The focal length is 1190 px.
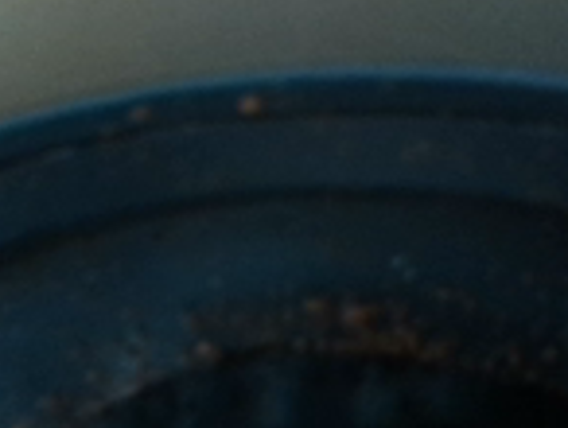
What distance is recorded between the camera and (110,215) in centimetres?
7.1

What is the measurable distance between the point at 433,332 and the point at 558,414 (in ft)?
0.038

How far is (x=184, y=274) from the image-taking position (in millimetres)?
83

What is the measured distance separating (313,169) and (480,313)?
23mm

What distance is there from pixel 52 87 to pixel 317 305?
26mm

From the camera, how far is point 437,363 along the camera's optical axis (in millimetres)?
87

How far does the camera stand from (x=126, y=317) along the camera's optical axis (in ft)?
0.283

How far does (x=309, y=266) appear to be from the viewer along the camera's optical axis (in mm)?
82

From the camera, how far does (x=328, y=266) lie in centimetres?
8.2

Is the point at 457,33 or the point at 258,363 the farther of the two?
the point at 258,363

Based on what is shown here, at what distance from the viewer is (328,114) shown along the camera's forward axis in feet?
0.214

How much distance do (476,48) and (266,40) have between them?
12 millimetres

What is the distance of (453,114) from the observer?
0.213 feet

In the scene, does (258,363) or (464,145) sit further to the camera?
(258,363)

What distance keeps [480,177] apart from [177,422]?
3.2cm

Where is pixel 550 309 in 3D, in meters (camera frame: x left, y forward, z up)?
(-0.019, 0.083, -0.007)

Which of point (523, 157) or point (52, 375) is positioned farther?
point (52, 375)

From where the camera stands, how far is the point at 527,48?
0.067 meters

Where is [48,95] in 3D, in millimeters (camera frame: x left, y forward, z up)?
(13, 68, 7)

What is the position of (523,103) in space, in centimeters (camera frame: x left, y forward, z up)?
(-1.3, 6.5, 0.6)
